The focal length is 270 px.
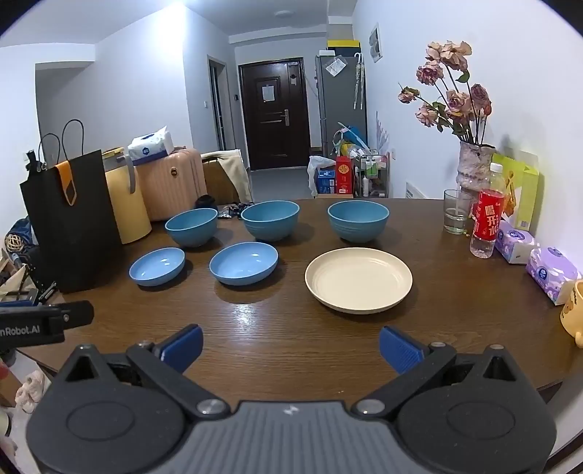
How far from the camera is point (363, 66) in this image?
8.319ft

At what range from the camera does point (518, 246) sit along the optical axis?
0.47 meters

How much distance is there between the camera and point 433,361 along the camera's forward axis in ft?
0.24

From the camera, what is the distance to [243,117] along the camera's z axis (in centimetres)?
468.3

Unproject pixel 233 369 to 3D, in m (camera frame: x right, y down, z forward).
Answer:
(-0.086, 0.153, 0.360)

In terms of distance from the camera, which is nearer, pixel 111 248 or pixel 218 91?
pixel 111 248

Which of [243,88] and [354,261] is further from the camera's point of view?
[243,88]

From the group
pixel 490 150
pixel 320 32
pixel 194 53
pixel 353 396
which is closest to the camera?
pixel 353 396

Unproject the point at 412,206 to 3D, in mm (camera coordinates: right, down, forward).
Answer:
(405, -189, 842)

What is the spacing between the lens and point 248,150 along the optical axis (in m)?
5.01

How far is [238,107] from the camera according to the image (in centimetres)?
445.4

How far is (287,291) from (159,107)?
3137 mm

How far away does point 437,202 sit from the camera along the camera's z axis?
867 mm

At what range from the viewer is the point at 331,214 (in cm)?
67.1

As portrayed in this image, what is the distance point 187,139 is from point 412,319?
10.143 feet

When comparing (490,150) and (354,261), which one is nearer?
(354,261)

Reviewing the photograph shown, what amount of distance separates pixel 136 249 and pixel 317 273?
576mm

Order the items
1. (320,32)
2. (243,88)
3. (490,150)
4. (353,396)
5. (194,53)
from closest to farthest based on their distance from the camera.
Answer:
1. (353,396)
2. (490,150)
3. (194,53)
4. (320,32)
5. (243,88)

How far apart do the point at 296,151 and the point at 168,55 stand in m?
3.18

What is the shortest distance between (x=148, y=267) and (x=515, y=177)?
3.167ft

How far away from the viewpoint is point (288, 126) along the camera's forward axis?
15.477 feet

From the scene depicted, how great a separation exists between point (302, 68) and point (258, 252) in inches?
197.43

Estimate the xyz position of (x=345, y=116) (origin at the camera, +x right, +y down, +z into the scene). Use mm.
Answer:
(649, -1789, 2939)
